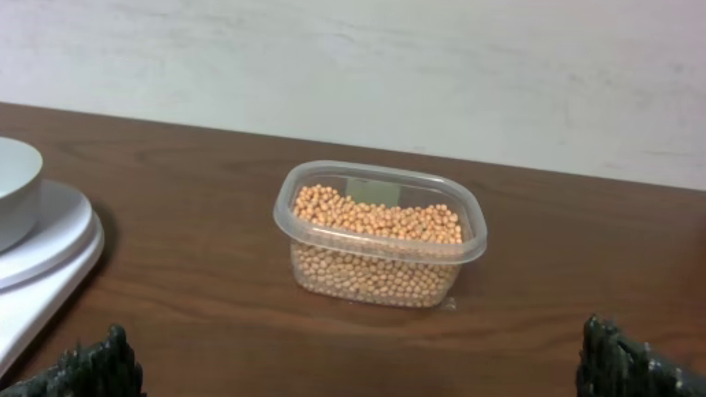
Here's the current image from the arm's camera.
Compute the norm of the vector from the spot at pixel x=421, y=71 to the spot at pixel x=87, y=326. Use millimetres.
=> 457
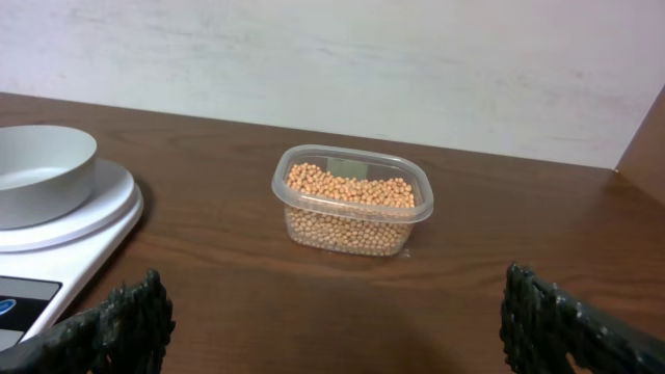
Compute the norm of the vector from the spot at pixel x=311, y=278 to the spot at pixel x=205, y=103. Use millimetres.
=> 409
